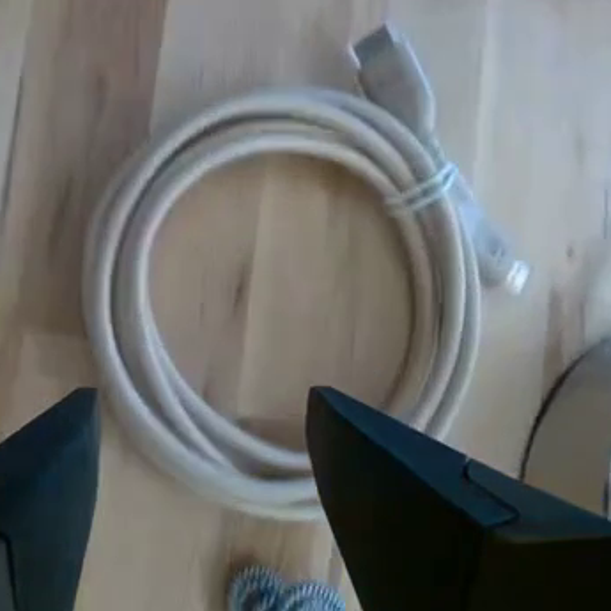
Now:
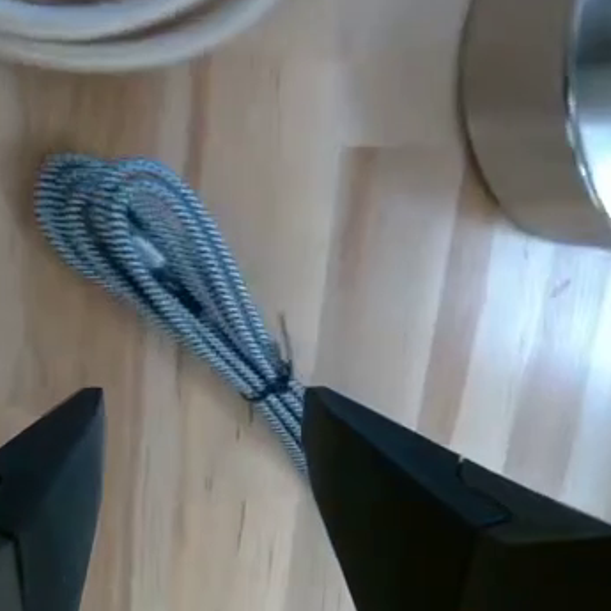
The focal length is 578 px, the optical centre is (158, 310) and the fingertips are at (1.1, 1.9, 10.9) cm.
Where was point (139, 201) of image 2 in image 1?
out of view
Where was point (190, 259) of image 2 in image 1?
out of view
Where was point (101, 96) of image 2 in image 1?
[275, 528]
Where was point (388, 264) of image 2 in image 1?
out of view
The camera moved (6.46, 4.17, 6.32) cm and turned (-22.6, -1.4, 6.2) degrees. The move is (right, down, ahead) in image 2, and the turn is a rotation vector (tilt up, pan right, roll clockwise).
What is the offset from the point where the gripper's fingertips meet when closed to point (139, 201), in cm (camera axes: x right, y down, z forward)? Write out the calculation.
In image 1: out of view, so can't triangulate
Depth by eye ~ 14.5 cm
Right of the camera = (x - centre x) * depth / focal length = (139 - 158) * 14.5 / 578 = -0.5 cm
Down from the camera = (y - centre y) * depth / focal length = (201 - 310) * 14.5 / 578 = -2.7 cm
From the fingertips = (right, down, depth) - fingertips = (-0.5, -2.7, 14.5) - (1.1, 1.9, 10.9) = (-1.6, -4.6, 3.6) cm
Would closing now pinch that exact spot? no
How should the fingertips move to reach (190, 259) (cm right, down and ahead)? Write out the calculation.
In image 1: out of view, so can't triangulate
Depth by eye ~ 15.4 cm
Right of the camera = (x - centre x) * depth / focal length = (190 - 158) * 15.4 / 578 = 0.9 cm
Down from the camera = (y - centre y) * depth / focal length = (259 - 310) * 15.4 / 578 = -1.4 cm
From the fingertips = (right, down, depth) - fingertips = (0.9, -1.4, 15.4) - (1.1, 1.9, 10.9) = (-0.2, -3.3, 4.5) cm
Would closing now pinch that exact spot? no
